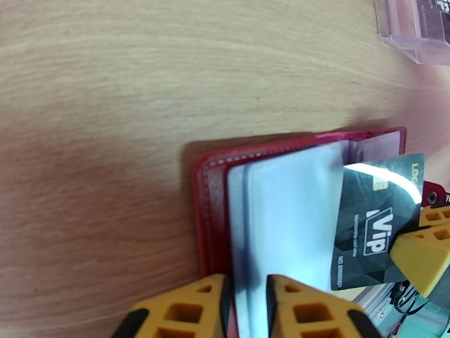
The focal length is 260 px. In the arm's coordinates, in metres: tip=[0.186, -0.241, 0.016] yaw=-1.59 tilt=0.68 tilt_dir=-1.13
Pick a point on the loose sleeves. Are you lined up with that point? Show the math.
Loose sleeves: at (284, 211)
Where the gripper would land if lowered vertically: (245, 281)
Error right in the picture ≈ 0.019 m
Error up in the picture ≈ 0.025 m
Picture right, in the arm's axes = (cos(yaw), sin(yaw)) = (cos(-1.59), sin(-1.59)) = (-0.019, -1.000)
Picture up, in the arm's axes = (-sin(yaw), cos(yaw)) = (1.000, -0.019)
Move = error right * picture right + error up * picture up = 0.019 * (-0.019, -1.000) + 0.025 * (1.000, -0.019) = (0.025, -0.019) m
New position = tip + move = (0.186, -0.241) + (0.025, -0.019) = (0.211, -0.260) m
Length of the move = sqrt(0.025^2 + (-0.019)^2) = 0.031 m
Lined up (within 0.02 m)? 0.031 >= 0.02, so no
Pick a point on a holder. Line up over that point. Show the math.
Holder: at (207, 211)
Where the gripper would land if lowered vertically: (245, 281)
Error right in the picture ≈ -0.012 m
Error up in the picture ≈ 0.031 m
Picture right, in the arm's axes = (cos(yaw), sin(yaw)) = (cos(-1.59), sin(-1.59)) = (-0.019, -1.000)
Picture up, in the arm's axes = (-sin(yaw), cos(yaw)) = (1.000, -0.019)
Move = error right * picture right + error up * picture up = -0.012 * (-0.019, -1.000) + 0.031 * (1.000, -0.019) = (0.031, 0.011) m
New position = tip + move = (0.186, -0.241) + (0.031, 0.011) = (0.217, -0.230) m
Length of the move = sqrt(0.031^2 + 0.011^2) = 0.033 m
Already lined up (within 0.02 m)? 0.033 >= 0.02, so no
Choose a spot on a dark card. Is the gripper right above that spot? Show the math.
Dark card: at (369, 223)
Where the gripper would land if lowered vertically: (245, 281)
Error right in the picture ≈ 0.071 m
Error up in the picture ≈ 0.008 m
Picture right, in the arm's axes = (cos(yaw), sin(yaw)) = (cos(-1.59), sin(-1.59)) = (-0.019, -1.000)
Picture up, in the arm's axes = (-sin(yaw), cos(yaw)) = (1.000, -0.019)
Move = error right * picture right + error up * picture up = 0.071 * (-0.019, -1.000) + 0.008 * (1.000, -0.019) = (0.007, -0.071) m
New position = tip + move = (0.186, -0.241) + (0.007, -0.071) = (0.193, -0.312) m
Length of the move = sqrt(0.007^2 + (-0.071)^2) = 0.071 m
Lined up (within 0.02 m)? 0.071 >= 0.02, so no
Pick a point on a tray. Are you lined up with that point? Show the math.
Tray: at (400, 33)
Where the gripper would land if lowered vertically: (245, 281)
Error right in the picture ≈ 0.148 m
Error up in the picture ≈ 0.130 m
Picture right, in the arm's axes = (cos(yaw), sin(yaw)) = (cos(-1.59), sin(-1.59)) = (-0.019, -1.000)
Picture up, in the arm's axes = (-sin(yaw), cos(yaw)) = (1.000, -0.019)
Move = error right * picture right + error up * picture up = 0.148 * (-0.019, -1.000) + 0.130 * (1.000, -0.019) = (0.127, -0.150) m
New position = tip + move = (0.186, -0.241) + (0.127, -0.150) = (0.313, -0.391) m
Length of the move = sqrt(0.127^2 + (-0.150)^2) = 0.197 m
Lined up (within 0.02 m)? 0.197 >= 0.02, so no
